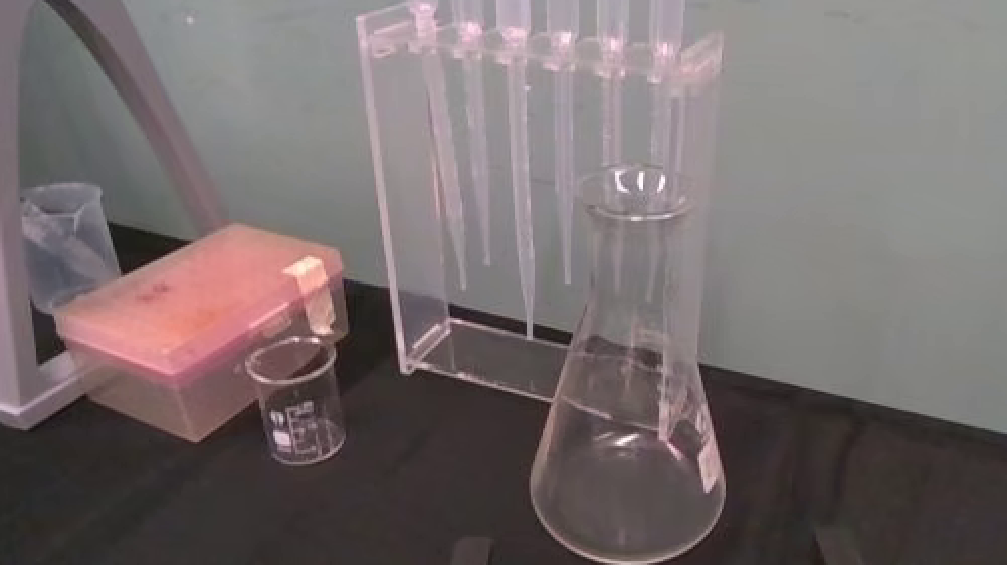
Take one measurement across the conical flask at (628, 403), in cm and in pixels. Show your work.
Physical size ≈ 16.0 cm
Edge pixels: (628, 165), (628, 563)
Apparent size = 563 − 165 = 398 px
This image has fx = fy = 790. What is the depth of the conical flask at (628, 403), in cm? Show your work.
Distance from the camera = focal length × physical size / apparent size = 790 × 16.0 / 398 = 31.8 cm
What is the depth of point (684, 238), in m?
0.288
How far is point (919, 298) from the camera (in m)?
0.641
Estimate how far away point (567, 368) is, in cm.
32.3
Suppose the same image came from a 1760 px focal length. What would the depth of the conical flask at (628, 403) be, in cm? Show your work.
Distance from the camera = focal length × physical size / apparent size = 1760 × 16.0 / 398 = 70.8 cm
